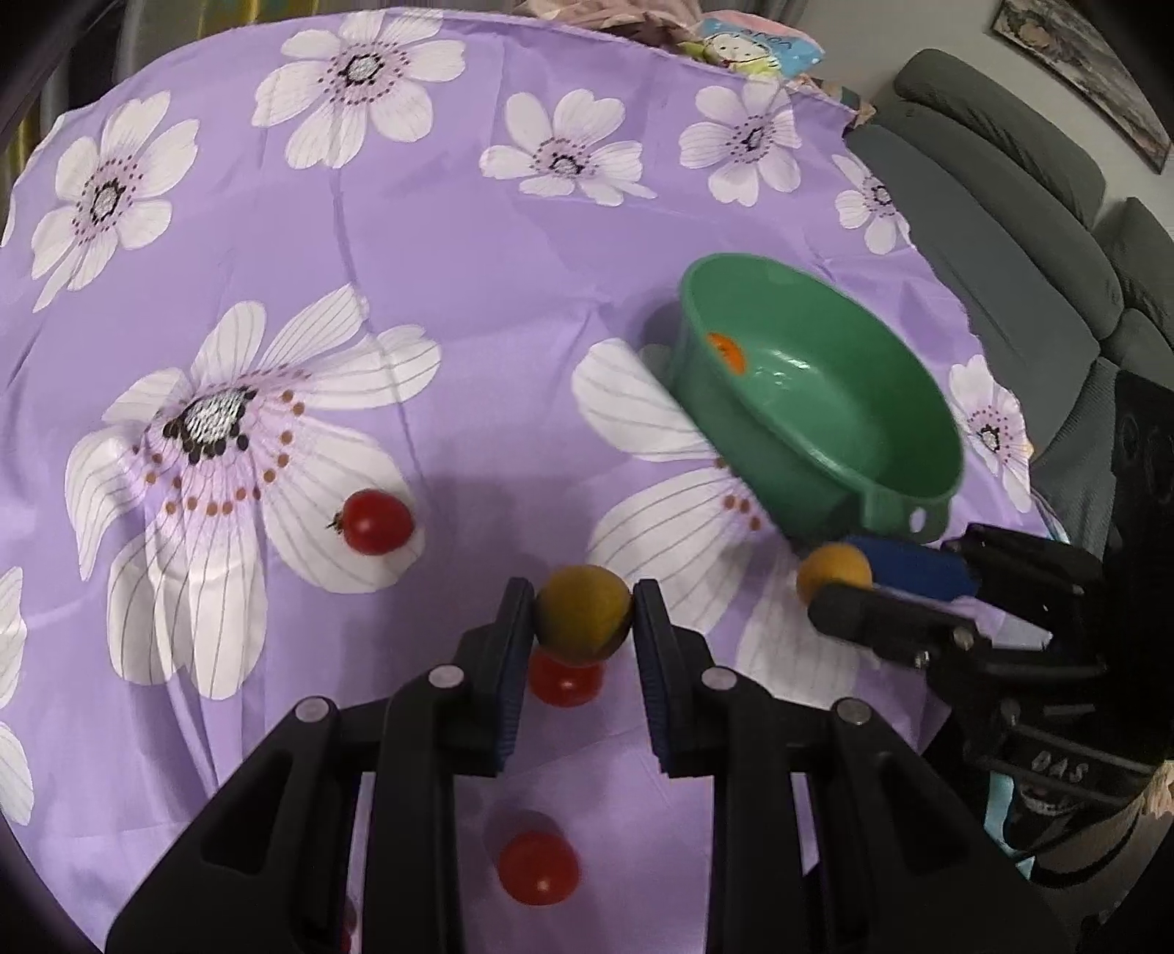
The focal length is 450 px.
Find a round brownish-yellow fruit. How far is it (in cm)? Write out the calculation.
Position in the image: (585, 604)
Opposite edges: (583, 565), (583, 665)
Apparent span = 665 - 565 = 100 px
True span ~ 2.6 cm
Distance = focal length * true span / apparent span = 450 * 2.6 / 100 = 11.7 cm
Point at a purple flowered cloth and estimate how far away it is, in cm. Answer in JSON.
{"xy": [323, 260], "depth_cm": 26.9}
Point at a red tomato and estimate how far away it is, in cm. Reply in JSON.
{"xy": [544, 862], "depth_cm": 10.6}
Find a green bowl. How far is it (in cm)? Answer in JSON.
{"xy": [817, 405], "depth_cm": 31.6}
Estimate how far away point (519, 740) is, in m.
0.15
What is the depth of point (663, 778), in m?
0.15
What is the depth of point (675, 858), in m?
0.13
